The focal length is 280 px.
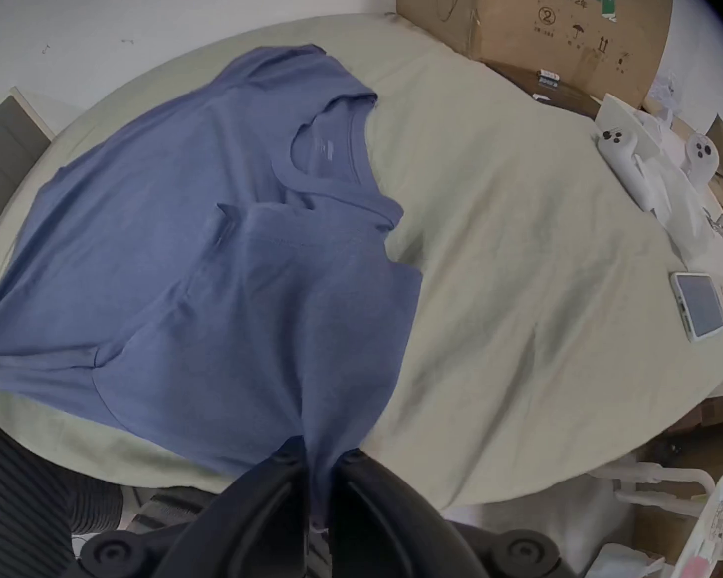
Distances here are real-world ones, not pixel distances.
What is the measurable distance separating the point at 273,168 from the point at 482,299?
0.609ft

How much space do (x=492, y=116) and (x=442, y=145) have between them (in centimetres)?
11.1

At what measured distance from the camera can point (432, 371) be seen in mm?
150

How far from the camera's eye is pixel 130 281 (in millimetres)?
173

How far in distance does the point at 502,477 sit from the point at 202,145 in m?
0.375

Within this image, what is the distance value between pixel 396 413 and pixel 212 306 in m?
0.123

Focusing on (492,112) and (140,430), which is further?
(492,112)

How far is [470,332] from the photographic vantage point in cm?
16.0

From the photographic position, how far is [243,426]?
0.405 ft

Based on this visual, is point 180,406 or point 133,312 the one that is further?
point 133,312

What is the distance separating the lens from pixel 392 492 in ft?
0.210

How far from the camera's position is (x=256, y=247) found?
0.156 m

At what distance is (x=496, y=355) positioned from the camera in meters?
0.153

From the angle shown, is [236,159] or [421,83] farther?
[421,83]

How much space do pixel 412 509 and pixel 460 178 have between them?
22.9 centimetres

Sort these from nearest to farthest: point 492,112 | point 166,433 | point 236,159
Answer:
1. point 166,433
2. point 236,159
3. point 492,112

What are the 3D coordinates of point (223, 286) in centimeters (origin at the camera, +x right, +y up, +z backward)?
(-8.2, 0.3, -15.7)

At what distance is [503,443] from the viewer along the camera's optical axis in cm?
13.1

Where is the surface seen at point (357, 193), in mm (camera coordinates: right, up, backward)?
(-1, 70, -201)

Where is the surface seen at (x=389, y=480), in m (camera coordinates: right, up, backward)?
(0.010, -0.054, -0.069)

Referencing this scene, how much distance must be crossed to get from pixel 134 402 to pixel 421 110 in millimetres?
372

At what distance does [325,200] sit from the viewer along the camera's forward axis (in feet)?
0.625

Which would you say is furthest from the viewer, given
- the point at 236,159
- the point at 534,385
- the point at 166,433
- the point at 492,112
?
the point at 492,112
